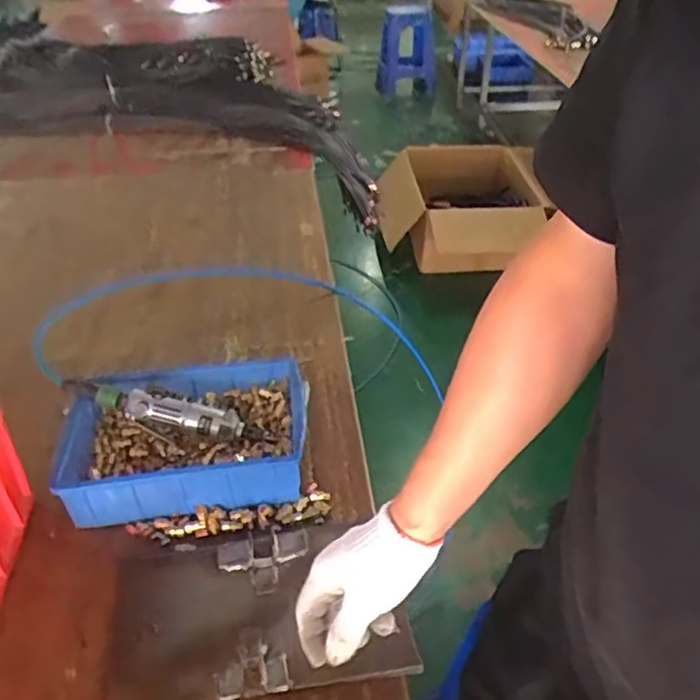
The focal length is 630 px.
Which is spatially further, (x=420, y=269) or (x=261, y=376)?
(x=420, y=269)

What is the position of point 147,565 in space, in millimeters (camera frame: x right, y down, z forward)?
(-230, 244, 713)

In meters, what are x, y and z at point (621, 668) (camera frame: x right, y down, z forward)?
(0.149, 0.174, 0.344)

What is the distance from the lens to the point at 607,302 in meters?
0.467

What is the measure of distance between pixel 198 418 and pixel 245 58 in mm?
2111

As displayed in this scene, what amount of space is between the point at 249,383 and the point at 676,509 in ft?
2.238

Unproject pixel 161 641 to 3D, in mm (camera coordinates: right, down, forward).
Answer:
(-192, 296, 639)

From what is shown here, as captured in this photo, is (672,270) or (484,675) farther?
(484,675)

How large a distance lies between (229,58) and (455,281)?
125.5 cm

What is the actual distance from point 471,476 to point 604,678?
0.174 meters

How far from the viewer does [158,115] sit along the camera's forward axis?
2.060 metres

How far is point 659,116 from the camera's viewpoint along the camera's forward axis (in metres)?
0.275

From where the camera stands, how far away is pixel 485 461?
0.507 meters

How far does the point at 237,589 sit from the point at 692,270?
57.3 cm

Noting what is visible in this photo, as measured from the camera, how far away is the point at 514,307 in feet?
1.555

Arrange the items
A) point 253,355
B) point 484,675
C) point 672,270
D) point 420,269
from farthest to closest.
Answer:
point 420,269, point 253,355, point 484,675, point 672,270

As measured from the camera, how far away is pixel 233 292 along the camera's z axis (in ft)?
3.707

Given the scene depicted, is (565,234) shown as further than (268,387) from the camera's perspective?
No

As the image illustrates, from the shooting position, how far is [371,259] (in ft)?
9.015

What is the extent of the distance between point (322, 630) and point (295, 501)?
0.768 ft

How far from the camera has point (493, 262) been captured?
2.597 meters

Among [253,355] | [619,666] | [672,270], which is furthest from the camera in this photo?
[253,355]

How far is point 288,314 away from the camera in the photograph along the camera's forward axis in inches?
43.71
